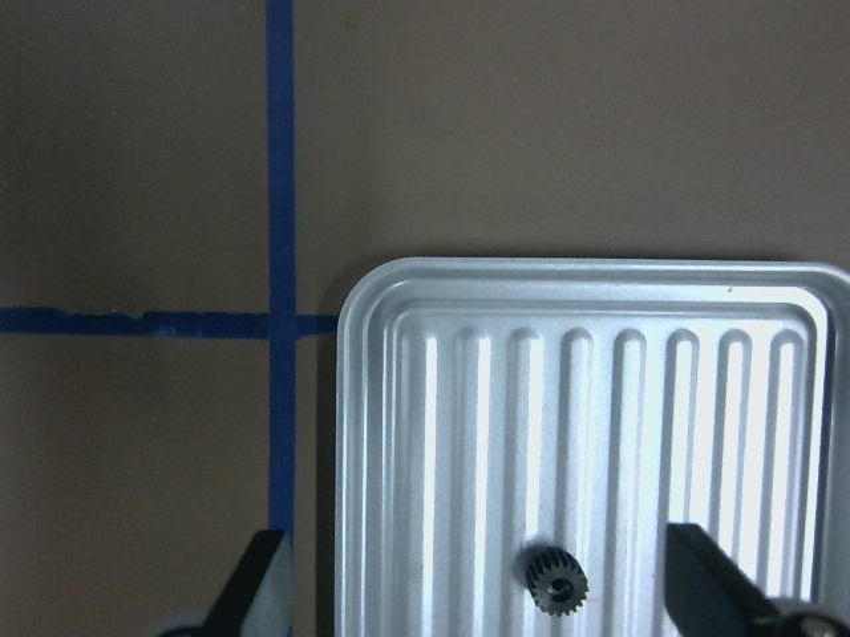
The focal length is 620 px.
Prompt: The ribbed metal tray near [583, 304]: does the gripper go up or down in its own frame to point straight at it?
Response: You'd move up.

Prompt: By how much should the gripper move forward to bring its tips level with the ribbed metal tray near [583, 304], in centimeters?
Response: 8.1 cm or so.

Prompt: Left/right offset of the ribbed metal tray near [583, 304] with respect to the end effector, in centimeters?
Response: Probably 4.7 cm to the right.

